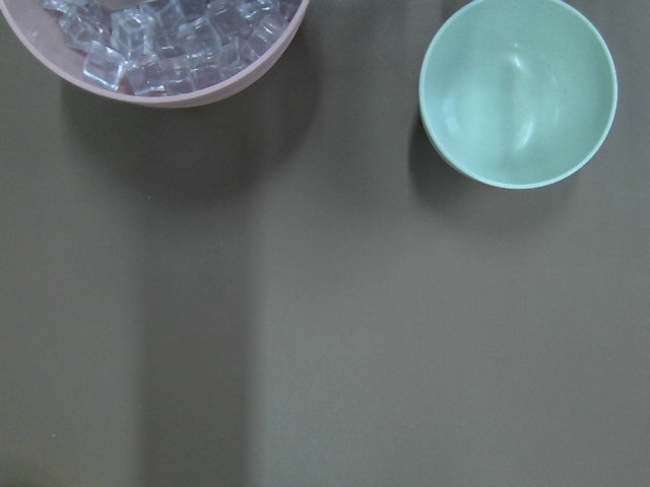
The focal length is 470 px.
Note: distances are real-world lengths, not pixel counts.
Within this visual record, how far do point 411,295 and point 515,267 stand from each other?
0.087m

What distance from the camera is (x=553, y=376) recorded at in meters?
0.379

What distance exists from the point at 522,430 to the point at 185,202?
0.328 m

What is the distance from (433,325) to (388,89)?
0.632ft

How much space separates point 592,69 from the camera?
33.6 cm

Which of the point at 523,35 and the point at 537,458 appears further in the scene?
the point at 537,458

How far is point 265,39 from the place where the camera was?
0.311m

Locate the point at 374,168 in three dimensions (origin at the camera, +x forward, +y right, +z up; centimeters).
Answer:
(37.7, 3.8, 5.9)

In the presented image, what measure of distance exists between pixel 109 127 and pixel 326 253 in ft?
0.656

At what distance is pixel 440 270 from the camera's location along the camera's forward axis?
0.378 meters

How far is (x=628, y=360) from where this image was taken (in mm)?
380

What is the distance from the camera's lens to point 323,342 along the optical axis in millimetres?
377

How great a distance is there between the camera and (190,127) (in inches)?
14.74

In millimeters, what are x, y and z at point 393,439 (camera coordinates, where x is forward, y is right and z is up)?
(378, 54, -159)

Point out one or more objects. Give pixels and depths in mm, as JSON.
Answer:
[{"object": "green bowl", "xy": [518, 91], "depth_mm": 372}, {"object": "ice bowl", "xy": [153, 52], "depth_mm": 321}]

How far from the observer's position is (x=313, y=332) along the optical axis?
376 mm

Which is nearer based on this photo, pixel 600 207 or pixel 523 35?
pixel 523 35
